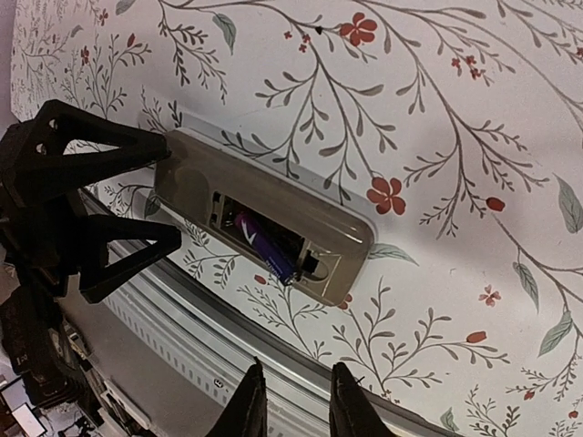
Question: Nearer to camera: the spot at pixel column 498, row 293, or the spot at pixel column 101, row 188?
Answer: the spot at pixel column 498, row 293

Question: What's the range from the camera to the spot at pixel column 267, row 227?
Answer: 14.5 centimetres

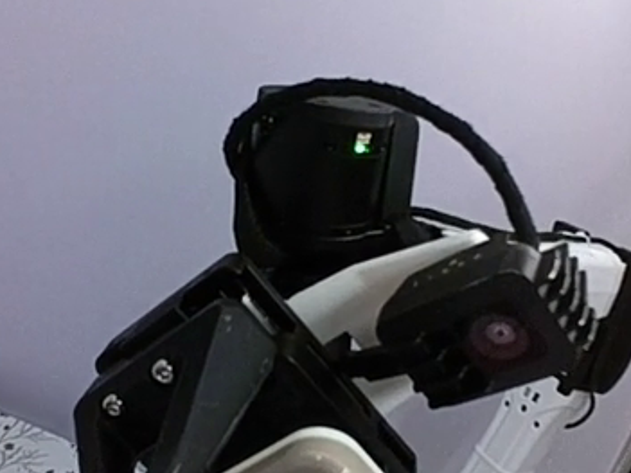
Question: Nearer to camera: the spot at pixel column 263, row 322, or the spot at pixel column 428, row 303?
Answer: the spot at pixel column 428, row 303

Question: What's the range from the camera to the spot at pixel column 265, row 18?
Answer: 64.2 centimetres

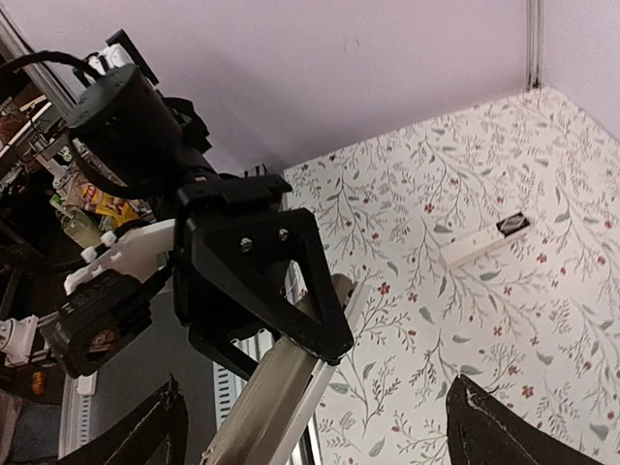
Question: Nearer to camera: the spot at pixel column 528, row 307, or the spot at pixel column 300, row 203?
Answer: the spot at pixel column 528, row 307

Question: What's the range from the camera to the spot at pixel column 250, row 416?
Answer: 11.6 centimetres

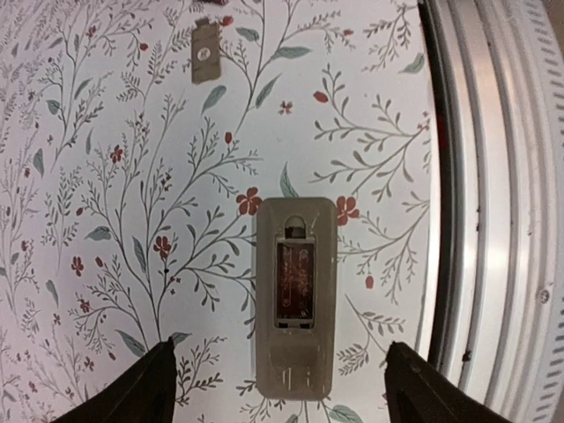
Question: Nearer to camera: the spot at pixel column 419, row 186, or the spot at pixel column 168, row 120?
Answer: the spot at pixel column 419, row 186

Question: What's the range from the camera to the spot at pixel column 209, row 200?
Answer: 20.4 centimetres

